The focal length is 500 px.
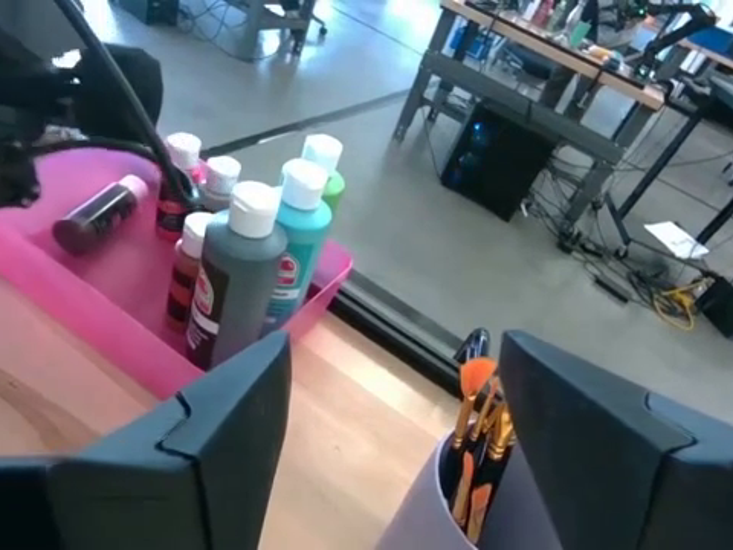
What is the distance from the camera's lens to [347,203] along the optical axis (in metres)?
2.332

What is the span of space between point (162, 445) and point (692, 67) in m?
3.470

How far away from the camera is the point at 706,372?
89.09 inches

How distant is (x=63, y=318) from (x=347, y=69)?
3746mm

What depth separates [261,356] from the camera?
0.296ft

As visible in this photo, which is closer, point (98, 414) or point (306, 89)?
point (98, 414)

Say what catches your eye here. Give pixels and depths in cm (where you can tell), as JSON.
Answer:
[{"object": "green bottle", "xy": [237, 272], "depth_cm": 29.8}, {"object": "blue bottle", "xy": [300, 229], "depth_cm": 32.5}, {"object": "brush cup", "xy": [448, 497]}]

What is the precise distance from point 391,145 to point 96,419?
2.829 meters

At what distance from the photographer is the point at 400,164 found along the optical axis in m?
2.835

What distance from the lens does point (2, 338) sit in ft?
1.117

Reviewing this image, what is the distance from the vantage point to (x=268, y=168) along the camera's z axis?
2.329 m

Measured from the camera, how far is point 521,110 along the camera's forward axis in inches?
97.47

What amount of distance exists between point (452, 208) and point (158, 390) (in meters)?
2.421

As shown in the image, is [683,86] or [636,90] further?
[683,86]

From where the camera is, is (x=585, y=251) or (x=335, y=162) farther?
(x=585, y=251)

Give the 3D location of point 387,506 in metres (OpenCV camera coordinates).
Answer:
(0.014, 0.161, 0.347)

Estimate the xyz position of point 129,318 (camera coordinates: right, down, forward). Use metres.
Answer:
(-0.149, 0.027, 0.309)

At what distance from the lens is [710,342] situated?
2.482 m
